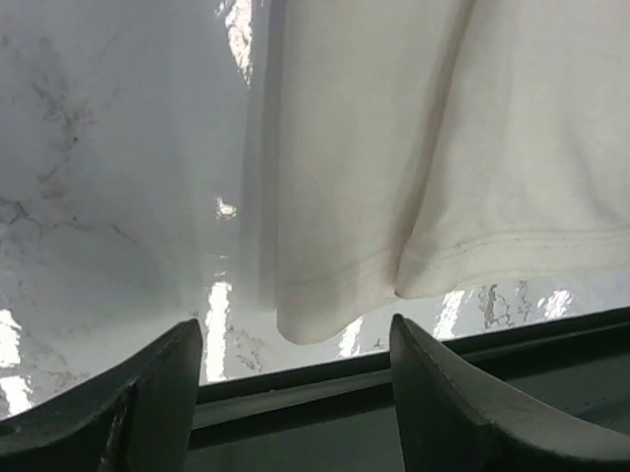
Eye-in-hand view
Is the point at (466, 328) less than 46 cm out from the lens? Yep
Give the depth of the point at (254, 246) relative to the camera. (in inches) The depth is 6.1 in.
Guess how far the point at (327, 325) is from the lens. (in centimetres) 16.8 cm from the camera.
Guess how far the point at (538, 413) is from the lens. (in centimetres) Estimated at 8.3 cm.
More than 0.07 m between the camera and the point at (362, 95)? Yep
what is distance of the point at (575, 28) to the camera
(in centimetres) I'd say 16.0 cm.
